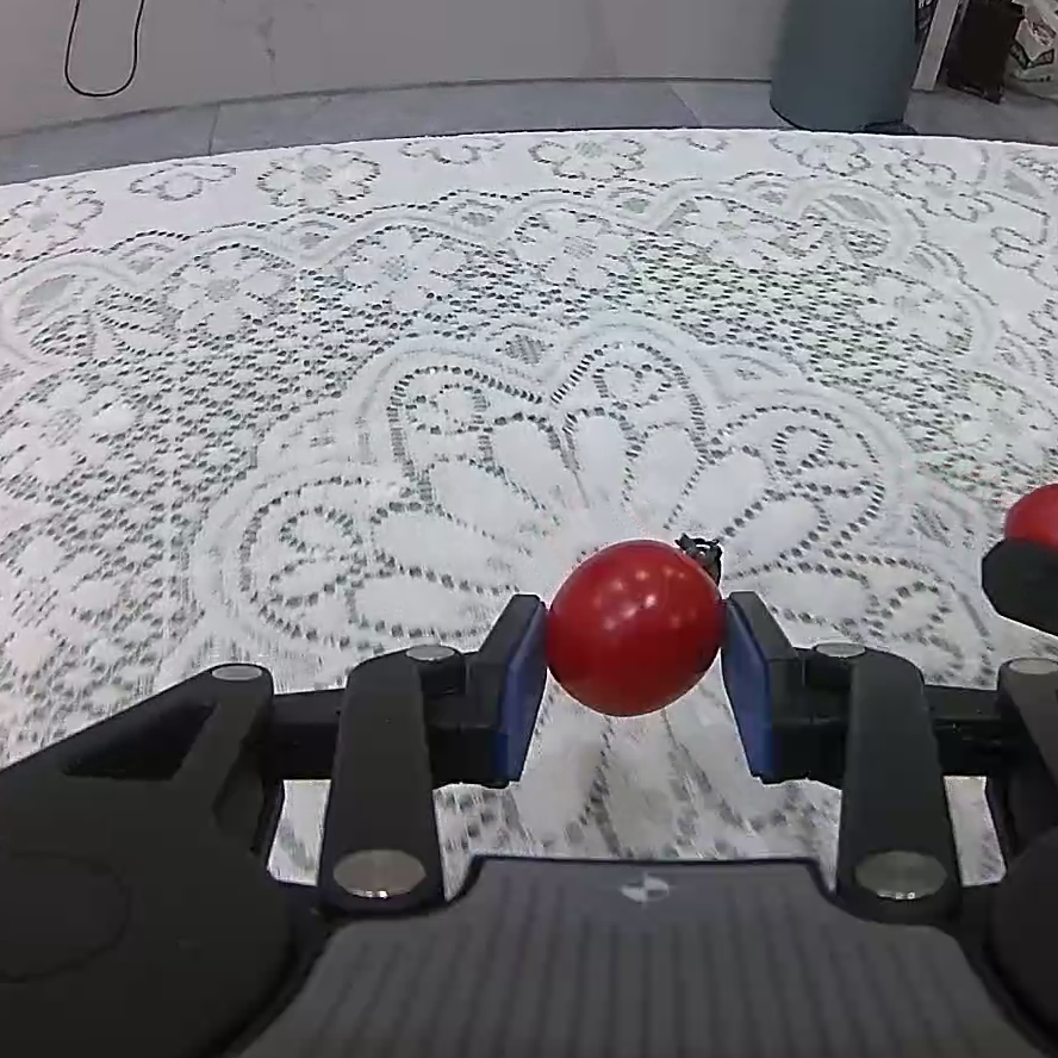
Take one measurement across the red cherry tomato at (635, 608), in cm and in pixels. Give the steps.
True size ≈ 3.1 cm
Edges: (635, 540), (635, 716)
Apparent size = 716 − 540 = 176 px
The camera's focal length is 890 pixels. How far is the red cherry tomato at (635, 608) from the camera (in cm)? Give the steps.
Depth = focal length × true size / apparent size = 890 × 3.1 / 176 = 15.7 cm
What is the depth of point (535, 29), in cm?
143.3
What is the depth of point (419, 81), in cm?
142.6
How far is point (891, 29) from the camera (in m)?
1.364
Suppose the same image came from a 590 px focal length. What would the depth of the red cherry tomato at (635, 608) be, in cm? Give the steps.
Depth = focal length × true size / apparent size = 590 × 3.1 / 176 = 10.4 cm
